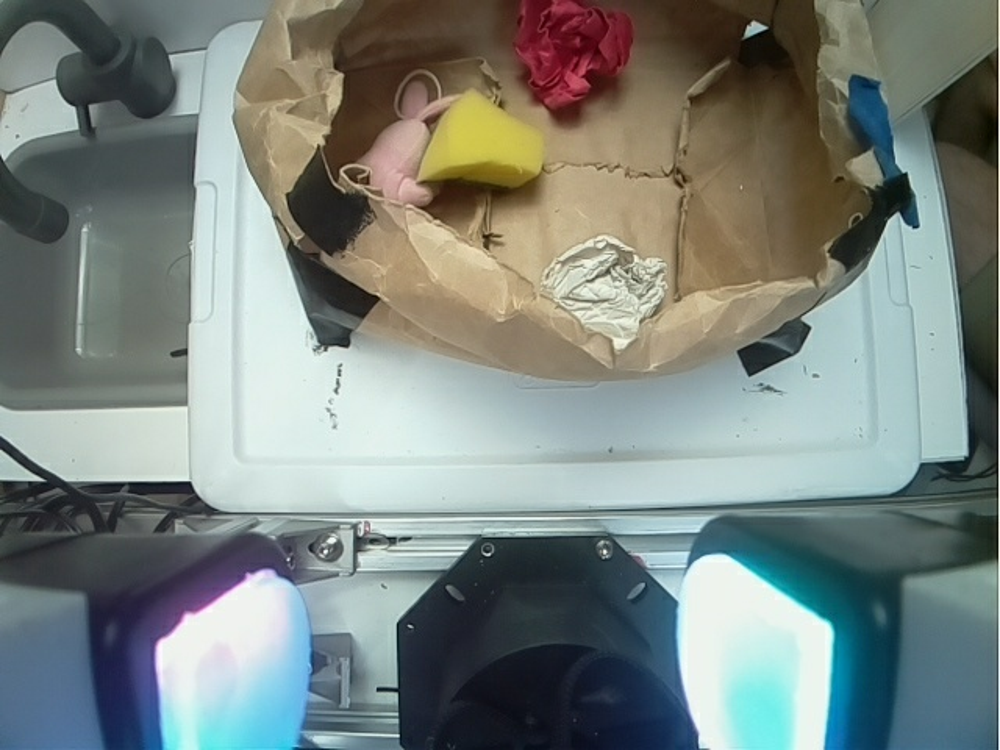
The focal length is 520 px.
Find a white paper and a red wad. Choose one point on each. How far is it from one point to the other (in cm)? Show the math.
White paper: pixel (608, 285), depth ≈ 23.6 cm
Red wad: pixel (574, 44), depth ≈ 24.7 cm
Offset across the image ≈ 12.4 cm
Depth offset = 24.7 − 23.6 = 1.1 cm
Straight-line distance = √(offset across the image² + depth offset²) = √(12.4² + 1.1²) = 12.4 cm
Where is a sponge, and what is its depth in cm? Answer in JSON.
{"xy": [482, 139], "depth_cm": 23.7}
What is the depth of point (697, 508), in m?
0.266
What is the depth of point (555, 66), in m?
0.258
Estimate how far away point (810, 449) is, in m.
0.265
